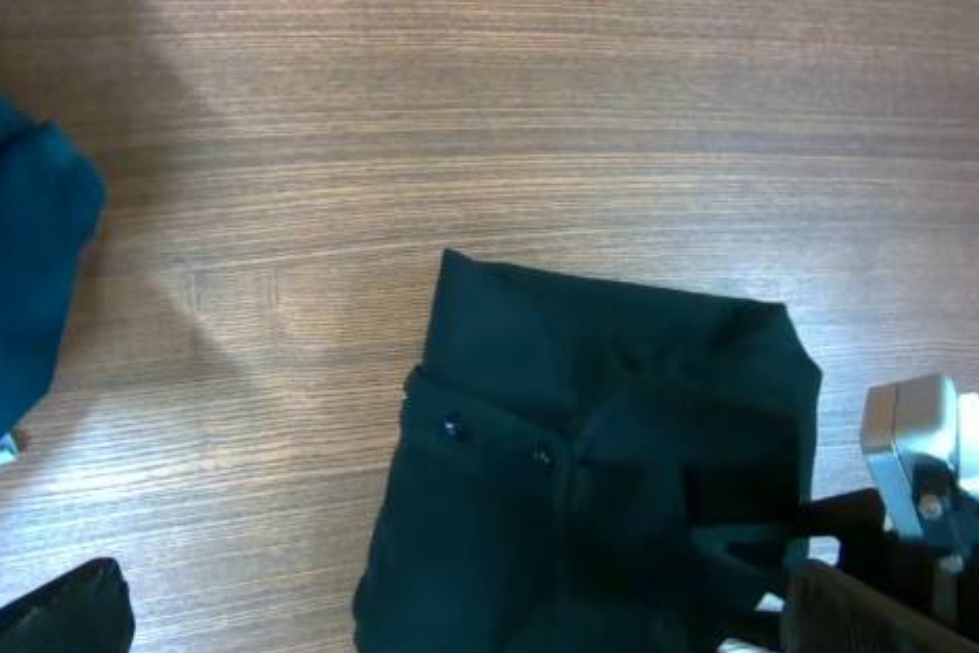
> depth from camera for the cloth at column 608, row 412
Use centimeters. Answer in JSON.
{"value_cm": 28.2}
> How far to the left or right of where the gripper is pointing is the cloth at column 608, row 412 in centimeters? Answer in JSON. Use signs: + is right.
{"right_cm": 6.1}
